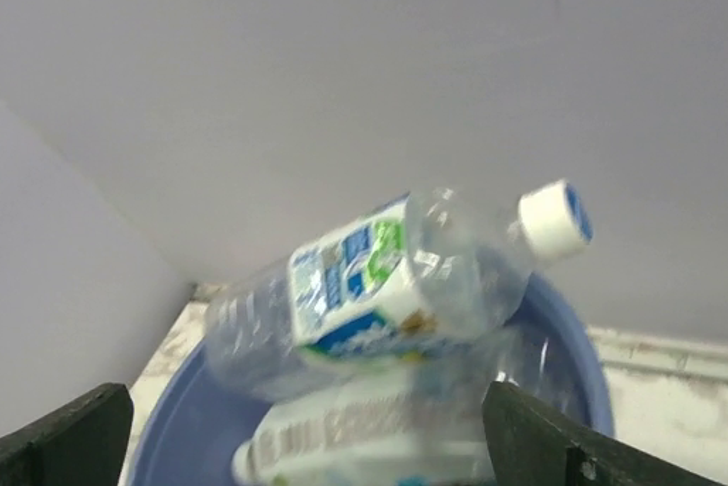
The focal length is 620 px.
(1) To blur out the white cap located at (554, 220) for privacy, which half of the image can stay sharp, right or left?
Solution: Left.
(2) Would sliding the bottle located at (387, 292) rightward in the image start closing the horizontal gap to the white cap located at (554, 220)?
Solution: Yes.
